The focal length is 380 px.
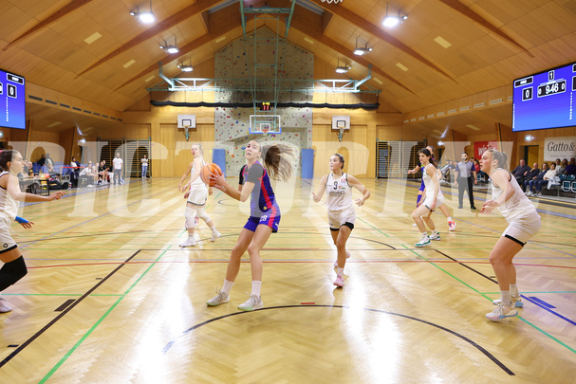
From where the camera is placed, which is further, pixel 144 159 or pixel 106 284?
pixel 144 159

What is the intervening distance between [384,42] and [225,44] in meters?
11.2

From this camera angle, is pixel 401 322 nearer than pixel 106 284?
Yes

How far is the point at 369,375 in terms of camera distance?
2955mm

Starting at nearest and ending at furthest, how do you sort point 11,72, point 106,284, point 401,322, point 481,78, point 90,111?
1. point 401,322
2. point 106,284
3. point 11,72
4. point 481,78
5. point 90,111

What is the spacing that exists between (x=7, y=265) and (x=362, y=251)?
519 cm

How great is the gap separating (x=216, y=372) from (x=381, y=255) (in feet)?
13.9

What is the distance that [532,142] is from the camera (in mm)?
18705

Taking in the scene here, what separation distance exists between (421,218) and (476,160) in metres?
16.4

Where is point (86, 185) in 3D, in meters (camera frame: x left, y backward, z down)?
(10.14, -18.82, -0.34)

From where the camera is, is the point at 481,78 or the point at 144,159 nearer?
the point at 481,78

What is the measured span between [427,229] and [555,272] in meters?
3.61

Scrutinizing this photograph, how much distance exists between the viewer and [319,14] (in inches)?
809

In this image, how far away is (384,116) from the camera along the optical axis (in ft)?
88.8

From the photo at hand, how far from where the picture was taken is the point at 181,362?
10.1ft

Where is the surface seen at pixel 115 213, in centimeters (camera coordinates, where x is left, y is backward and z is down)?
(491, -1065, 62)

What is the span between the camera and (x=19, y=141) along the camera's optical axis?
55.4ft

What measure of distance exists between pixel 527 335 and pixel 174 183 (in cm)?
1980

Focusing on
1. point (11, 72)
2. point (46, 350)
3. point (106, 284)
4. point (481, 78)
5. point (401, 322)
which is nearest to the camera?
point (46, 350)

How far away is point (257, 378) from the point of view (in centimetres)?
289

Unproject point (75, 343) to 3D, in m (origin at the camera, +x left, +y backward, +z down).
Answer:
(1.86, -3.29, 1.32)

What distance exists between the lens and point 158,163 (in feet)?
84.8

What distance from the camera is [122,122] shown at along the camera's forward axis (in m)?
25.1
